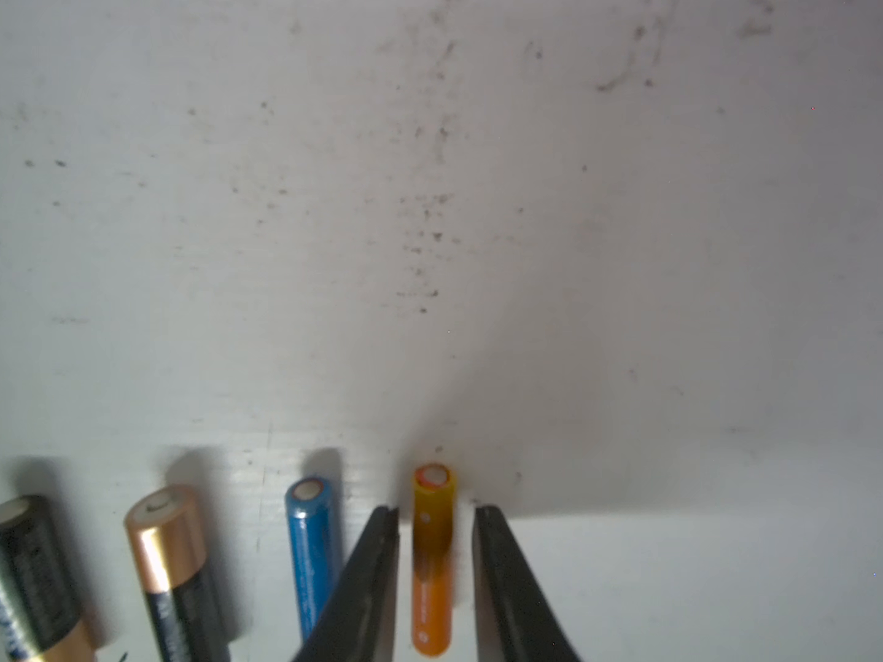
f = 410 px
Question: What is the current distance between the fingertips and the blue battery at x=308, y=497? A rough figure will do.
Answer: 3 cm.

